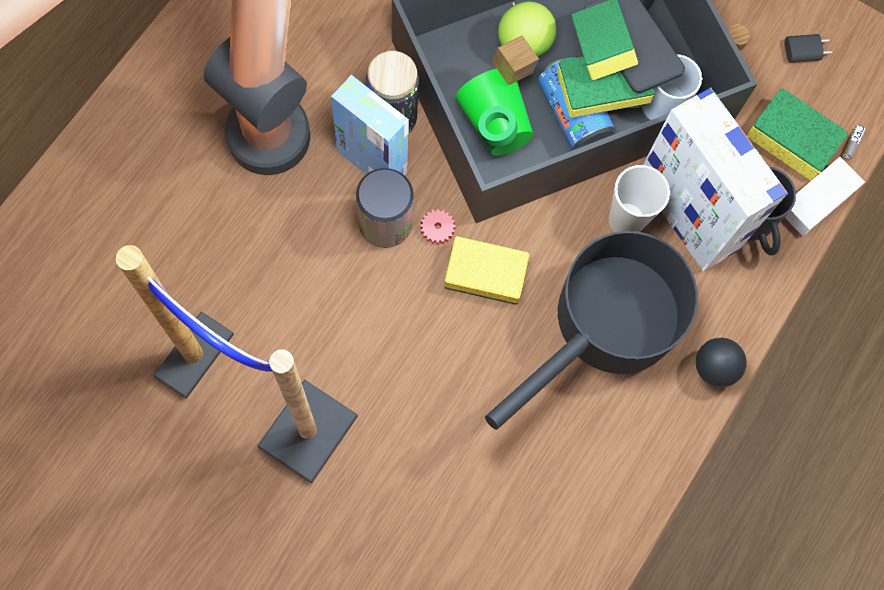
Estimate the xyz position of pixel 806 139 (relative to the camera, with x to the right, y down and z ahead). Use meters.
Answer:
(0.503, -0.214, 1.649)

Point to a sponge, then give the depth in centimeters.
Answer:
(486, 270), 158.5 centimeters

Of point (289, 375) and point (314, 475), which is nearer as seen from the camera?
point (289, 375)

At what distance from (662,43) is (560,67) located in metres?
0.14

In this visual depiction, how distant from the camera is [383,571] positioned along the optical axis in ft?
4.92

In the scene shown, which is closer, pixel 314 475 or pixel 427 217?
pixel 314 475

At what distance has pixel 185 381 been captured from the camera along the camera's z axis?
1.54 metres

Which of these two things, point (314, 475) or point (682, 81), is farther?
point (682, 81)

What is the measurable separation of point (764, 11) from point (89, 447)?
113.0 cm

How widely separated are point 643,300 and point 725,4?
0.48 meters

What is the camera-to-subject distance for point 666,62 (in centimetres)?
158.7

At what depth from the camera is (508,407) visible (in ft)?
4.74

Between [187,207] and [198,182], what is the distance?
0.04m

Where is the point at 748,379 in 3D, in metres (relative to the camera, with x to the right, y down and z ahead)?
(0.408, 0.112, 1.590)

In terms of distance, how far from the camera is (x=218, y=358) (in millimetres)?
1570

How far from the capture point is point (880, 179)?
2611 millimetres

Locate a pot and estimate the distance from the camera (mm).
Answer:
[617, 312], 1605 mm

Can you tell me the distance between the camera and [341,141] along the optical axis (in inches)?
63.44

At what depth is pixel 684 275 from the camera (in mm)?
1550
